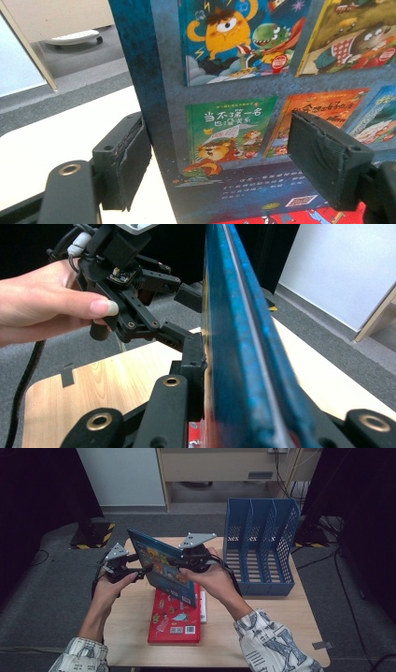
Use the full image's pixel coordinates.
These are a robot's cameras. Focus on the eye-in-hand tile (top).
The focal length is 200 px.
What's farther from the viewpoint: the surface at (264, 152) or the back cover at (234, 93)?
I think the surface at (264, 152).
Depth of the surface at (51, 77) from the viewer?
132.0 centimeters or so.
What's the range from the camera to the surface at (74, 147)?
Somewhere near 33.0 centimeters.
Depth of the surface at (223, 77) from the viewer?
The surface at (223, 77) sits about 7.5 centimeters away.
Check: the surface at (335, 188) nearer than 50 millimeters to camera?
nope
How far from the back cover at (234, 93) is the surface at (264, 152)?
That's roughly 5.3 centimeters.
